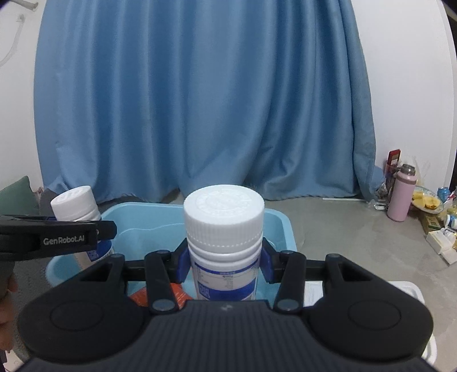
* **the white lid at [222, 216]/the light blue bin at [148, 227] closer to camera:** white lid
* **depth reading for the pink flask at [405, 177] (m):** 0.506
* **distance from the light blue bin at [148, 227] to the white lid at [222, 216] (m):** 0.325
* **estimated width of the white lid at [222, 216] (m):** 0.037
